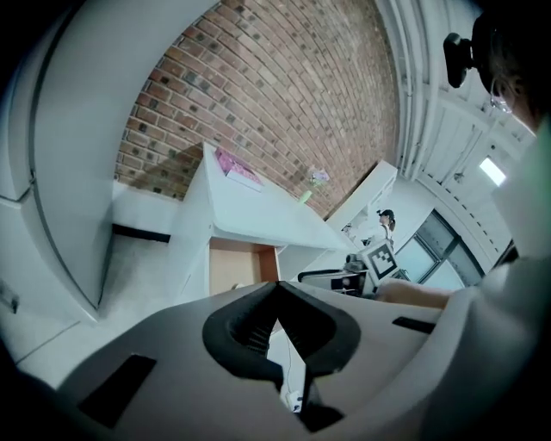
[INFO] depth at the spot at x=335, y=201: 70.6 inches.
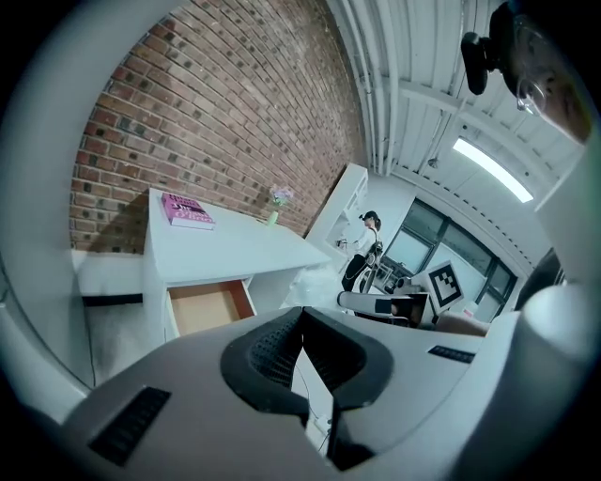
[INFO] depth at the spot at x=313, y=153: 51.2 inches.
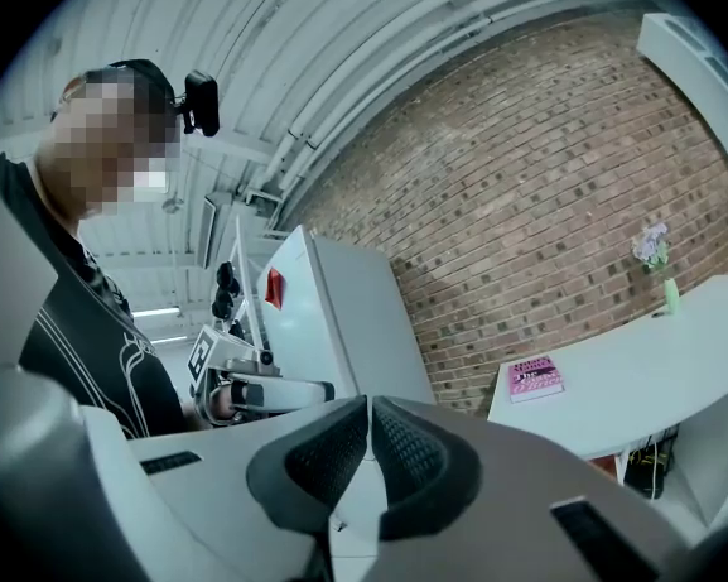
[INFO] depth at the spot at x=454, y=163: 34.5 inches.
